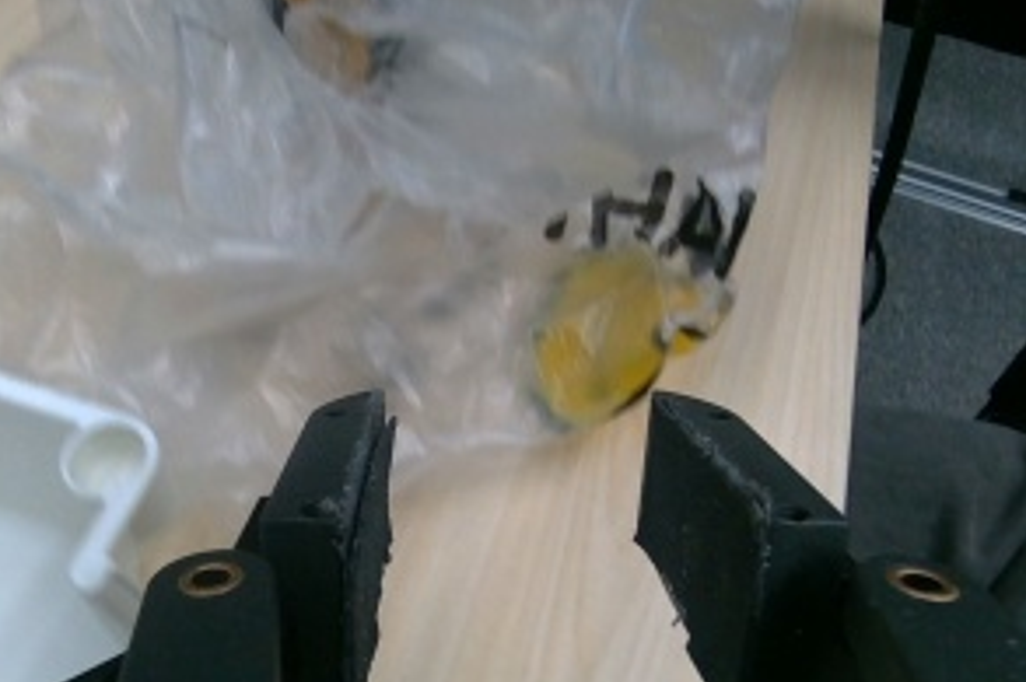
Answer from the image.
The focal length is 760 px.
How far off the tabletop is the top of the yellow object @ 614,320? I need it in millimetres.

~26 millimetres

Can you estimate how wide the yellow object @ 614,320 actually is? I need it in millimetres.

~60 millimetres

